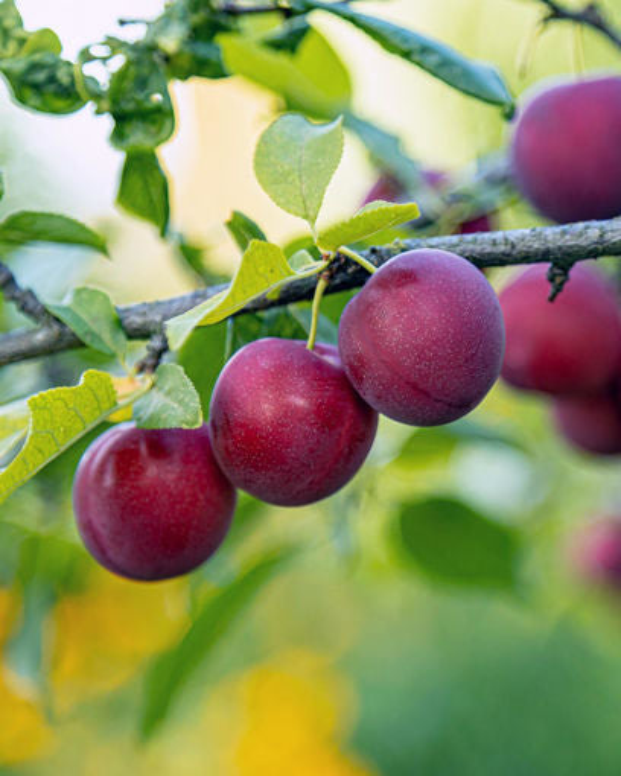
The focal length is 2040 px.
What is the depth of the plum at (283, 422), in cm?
39.2
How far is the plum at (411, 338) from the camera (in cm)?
38.1
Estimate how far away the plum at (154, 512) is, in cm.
41.3
